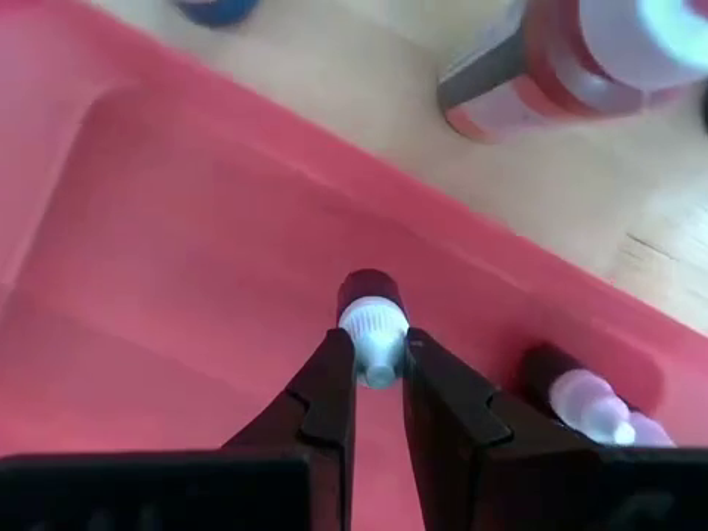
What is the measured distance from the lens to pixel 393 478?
0.605 ft

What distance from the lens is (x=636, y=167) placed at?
170 mm

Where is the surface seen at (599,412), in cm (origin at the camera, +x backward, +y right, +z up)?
(-13.8, 7.0, -4.2)

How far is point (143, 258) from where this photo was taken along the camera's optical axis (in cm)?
16.1

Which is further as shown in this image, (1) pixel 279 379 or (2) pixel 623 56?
(1) pixel 279 379

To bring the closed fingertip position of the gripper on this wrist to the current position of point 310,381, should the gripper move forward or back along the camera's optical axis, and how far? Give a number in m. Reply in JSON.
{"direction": "back", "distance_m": 0.031}

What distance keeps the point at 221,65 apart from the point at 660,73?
12.3 centimetres

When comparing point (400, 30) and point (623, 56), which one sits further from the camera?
point (400, 30)

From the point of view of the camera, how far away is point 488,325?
0.18 meters

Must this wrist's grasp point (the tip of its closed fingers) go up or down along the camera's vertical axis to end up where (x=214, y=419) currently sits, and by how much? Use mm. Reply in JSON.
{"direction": "down", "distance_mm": 38}

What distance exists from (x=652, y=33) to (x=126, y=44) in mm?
144

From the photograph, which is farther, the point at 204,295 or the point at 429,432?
the point at 204,295

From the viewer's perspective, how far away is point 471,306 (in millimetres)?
174

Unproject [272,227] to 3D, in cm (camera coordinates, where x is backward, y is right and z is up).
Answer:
(-16.3, -2.8, 1.3)

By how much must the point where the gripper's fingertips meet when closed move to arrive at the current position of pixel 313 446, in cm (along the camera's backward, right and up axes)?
(5.1, -1.1, -0.3)

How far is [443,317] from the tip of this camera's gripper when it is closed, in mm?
70

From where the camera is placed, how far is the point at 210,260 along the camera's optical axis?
6.42 inches

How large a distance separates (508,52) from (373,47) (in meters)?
0.07

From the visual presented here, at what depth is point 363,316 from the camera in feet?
0.37

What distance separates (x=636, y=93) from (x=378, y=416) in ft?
0.44

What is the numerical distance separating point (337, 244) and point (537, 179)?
2.87 inches

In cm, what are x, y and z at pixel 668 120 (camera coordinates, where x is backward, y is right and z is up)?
(-16.8, 10.8, 5.0)

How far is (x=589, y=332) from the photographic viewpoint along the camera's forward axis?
0.18 m

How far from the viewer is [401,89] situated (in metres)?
0.16

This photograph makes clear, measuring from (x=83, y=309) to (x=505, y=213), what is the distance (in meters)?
0.15
